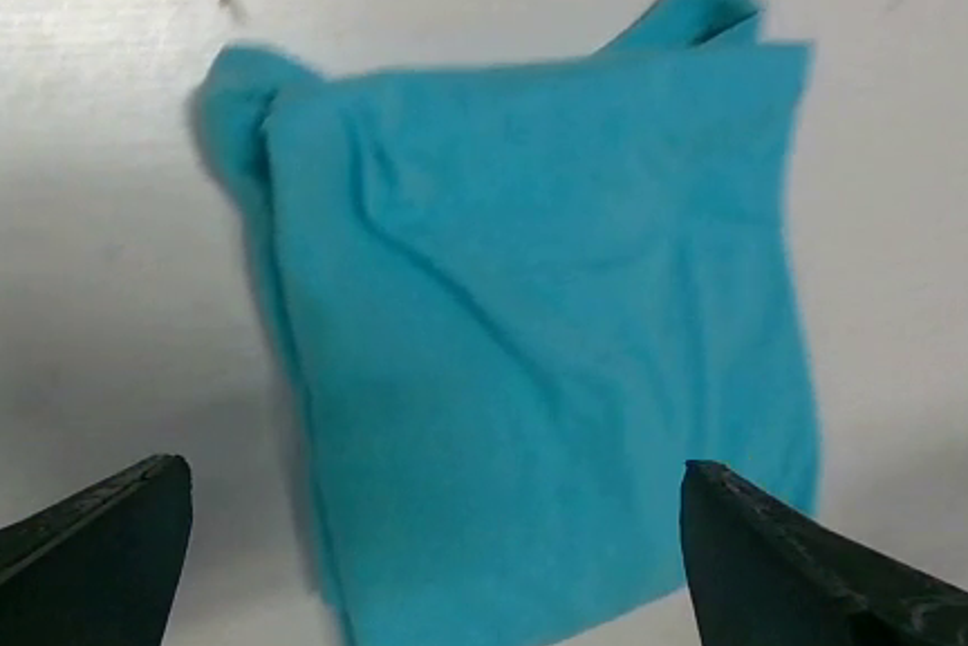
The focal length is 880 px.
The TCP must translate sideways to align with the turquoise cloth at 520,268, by 23 millimetres right.
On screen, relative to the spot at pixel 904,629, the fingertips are higher.
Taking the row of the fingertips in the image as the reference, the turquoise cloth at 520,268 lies above it.
